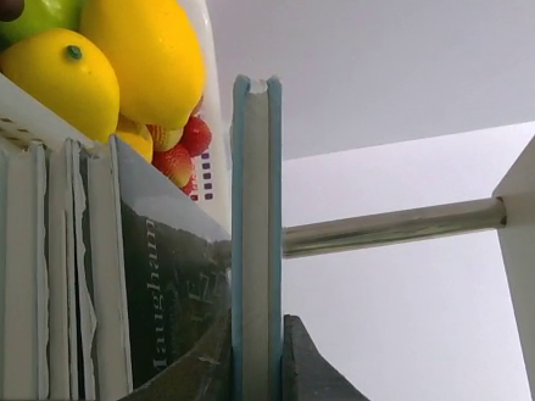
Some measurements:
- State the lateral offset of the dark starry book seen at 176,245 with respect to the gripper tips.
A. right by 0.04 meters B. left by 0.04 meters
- B.
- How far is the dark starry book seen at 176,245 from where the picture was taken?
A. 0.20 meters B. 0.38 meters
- A.
